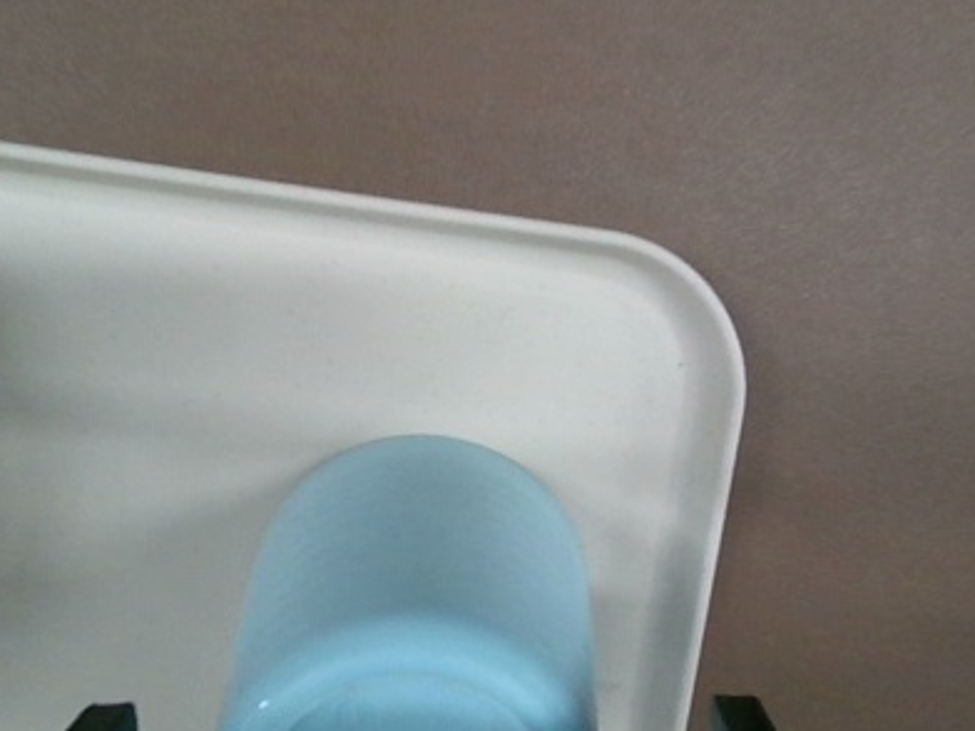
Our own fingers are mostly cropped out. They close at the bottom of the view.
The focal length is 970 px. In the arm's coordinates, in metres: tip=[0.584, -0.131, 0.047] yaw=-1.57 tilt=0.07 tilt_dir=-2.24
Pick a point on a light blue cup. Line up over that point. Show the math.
Light blue cup: at (411, 702)
Spot straight below the gripper: (429, 718)
Offset right in the picture ≈ -0.002 m
Offset up in the picture ≈ 0.020 m
Picture right, in the arm's axes = (cos(yaw), sin(yaw)) = (cos(-1.57), sin(-1.57)) = (0.001, -1.000)
Picture up, in the arm's axes = (-sin(yaw), cos(yaw)) = (1.000, 0.001)
Move = offset right × picture right + offset up × picture up = -0.002 × (0.001, -1.000) + 0.020 × (1.000, 0.001) = (0.020, 0.002) m
Target = tip + move = (0.584, -0.131) + (0.020, 0.002) = (0.604, -0.129) m
Distance to move = √(0.020² + 0.002²) = 0.02010 m
Lined up before the move (within 0.02 m)? 0.02010 ≥ 0.02, so no
